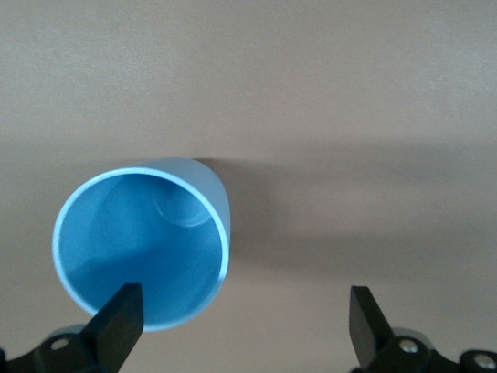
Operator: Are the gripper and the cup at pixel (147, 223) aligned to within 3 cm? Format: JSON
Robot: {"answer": false}
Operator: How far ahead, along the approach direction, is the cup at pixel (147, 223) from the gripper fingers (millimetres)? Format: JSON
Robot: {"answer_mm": 84}
